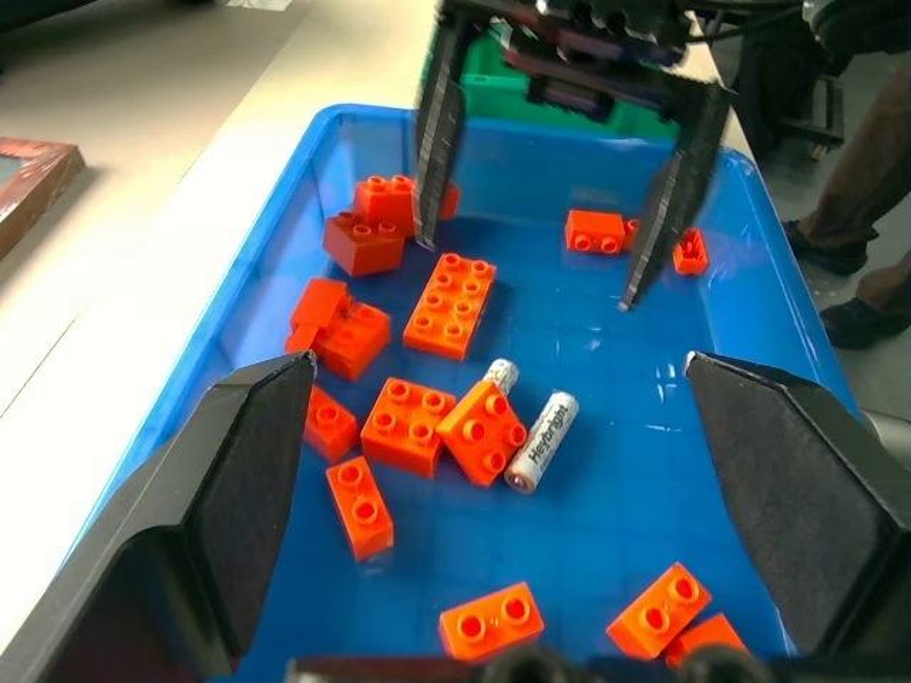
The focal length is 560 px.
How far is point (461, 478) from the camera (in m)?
0.210
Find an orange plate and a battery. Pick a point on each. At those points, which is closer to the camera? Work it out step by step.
Orange plate: pixel (501, 619), depth ≈ 16.4 cm
Battery: pixel (533, 458), depth ≈ 20.2 cm
Comparison: 16.4 < 20.2
Closer to the camera: orange plate
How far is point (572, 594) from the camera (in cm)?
18.5
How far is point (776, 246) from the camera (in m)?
0.226
